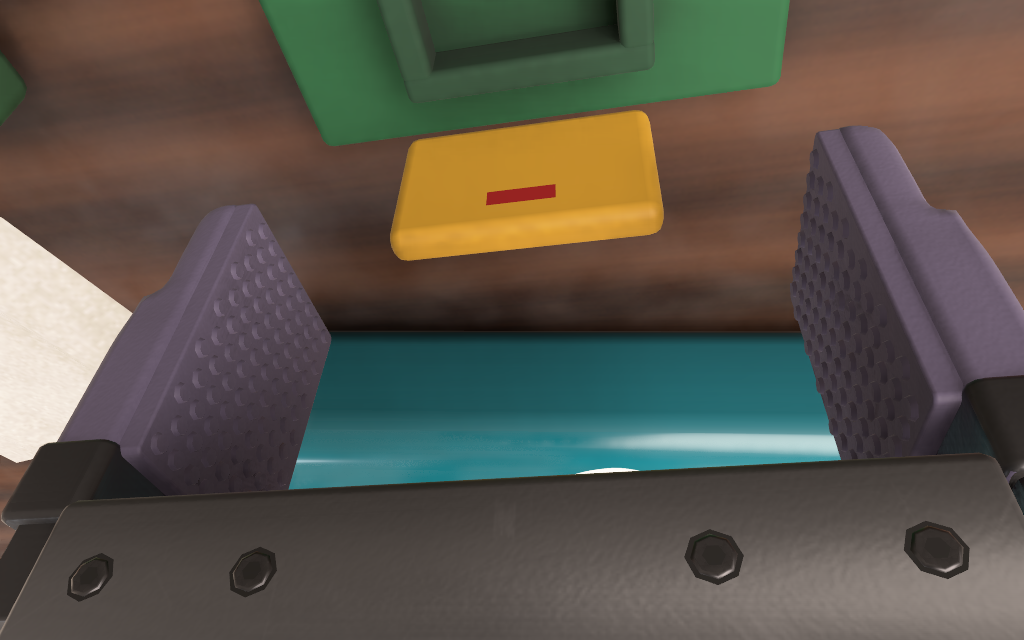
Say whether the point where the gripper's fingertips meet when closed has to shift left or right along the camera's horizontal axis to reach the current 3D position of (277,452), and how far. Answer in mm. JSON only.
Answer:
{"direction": "left", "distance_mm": 46}

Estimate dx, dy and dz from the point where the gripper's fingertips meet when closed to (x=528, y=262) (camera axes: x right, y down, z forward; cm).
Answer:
(0.2, -0.8, 12.6)

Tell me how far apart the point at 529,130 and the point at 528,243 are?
0.031m

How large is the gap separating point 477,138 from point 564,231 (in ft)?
0.117

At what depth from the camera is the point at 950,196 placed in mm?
226

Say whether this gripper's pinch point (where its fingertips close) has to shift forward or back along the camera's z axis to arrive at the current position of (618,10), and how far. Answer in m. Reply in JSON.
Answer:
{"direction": "forward", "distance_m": 0.028}

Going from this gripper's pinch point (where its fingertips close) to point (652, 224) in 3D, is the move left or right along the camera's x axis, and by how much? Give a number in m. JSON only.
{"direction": "right", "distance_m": 0.023}

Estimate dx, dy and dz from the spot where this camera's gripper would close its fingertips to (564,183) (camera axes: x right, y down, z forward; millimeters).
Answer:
(6, -14, 9)

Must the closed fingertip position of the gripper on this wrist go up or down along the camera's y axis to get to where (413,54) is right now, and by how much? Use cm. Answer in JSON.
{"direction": "up", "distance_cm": 5.1}

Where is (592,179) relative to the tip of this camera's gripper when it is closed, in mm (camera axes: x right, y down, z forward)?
(12, -15, 8)

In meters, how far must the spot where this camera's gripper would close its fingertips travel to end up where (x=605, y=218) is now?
0.015

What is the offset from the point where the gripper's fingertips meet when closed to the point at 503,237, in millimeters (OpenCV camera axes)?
(-6, -3, 6)

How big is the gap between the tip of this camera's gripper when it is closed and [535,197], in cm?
1.4

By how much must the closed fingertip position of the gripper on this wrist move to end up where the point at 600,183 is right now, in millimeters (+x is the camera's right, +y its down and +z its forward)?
(13, -14, 7)

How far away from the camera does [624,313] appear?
0.277 meters

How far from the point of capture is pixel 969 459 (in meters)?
0.062

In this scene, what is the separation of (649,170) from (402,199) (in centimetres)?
5.1

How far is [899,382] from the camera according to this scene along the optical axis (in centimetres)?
8.4

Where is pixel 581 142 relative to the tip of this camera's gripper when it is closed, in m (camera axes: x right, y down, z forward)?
(0.011, -0.025, 0.017)

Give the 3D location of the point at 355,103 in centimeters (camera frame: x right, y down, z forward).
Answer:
(-4.4, -6.0, 19.4)
